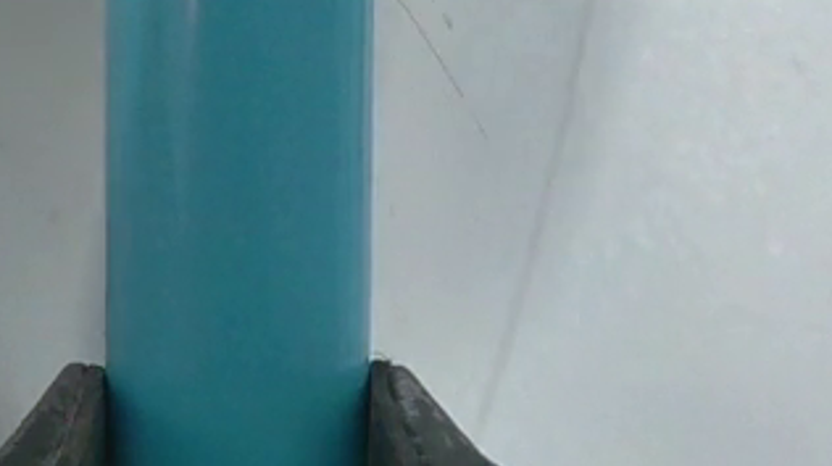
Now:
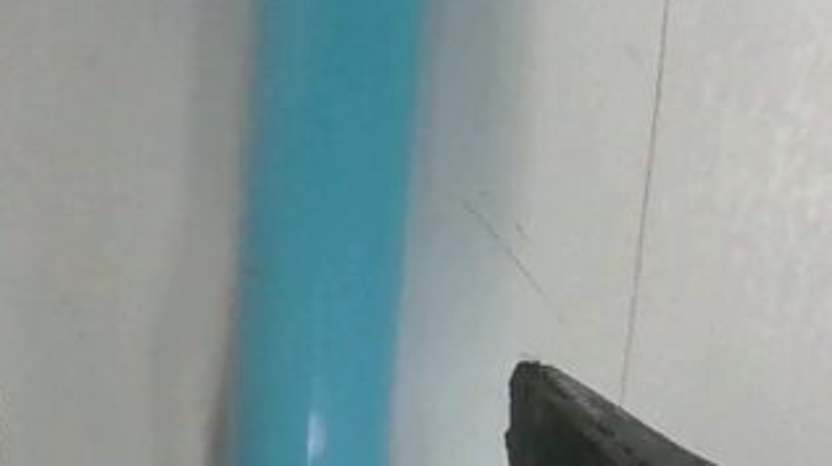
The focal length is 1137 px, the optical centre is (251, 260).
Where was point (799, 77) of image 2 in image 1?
out of view
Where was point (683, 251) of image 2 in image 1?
[625, 58]
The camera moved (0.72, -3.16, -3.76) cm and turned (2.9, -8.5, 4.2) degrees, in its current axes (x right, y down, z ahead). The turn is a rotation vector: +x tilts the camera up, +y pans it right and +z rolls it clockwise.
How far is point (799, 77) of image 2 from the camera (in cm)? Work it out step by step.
Match in image 1: out of view, so can't triangulate
Estimated depth ≈ 22.4 cm
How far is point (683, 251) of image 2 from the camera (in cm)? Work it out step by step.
Match in image 1: (625, 58)
Lens distortion: small
With the camera's turn undone = (625, 58) rotated by (-2.9, 8.5, -4.2) degrees = (804, 72)
Shift in y = 72 - 251 = -179 px
Pixels from centre = 72 - 260 = -188 px
Depth = (focal length * move down - pixels from centre * move ahead) / shift = (1137 * (-3.16) - (-188) * (-3.76)) / (-179) = (-3592.92 - 706.88) / (-179) = -4299.8 / (-179) = 24.0 cm
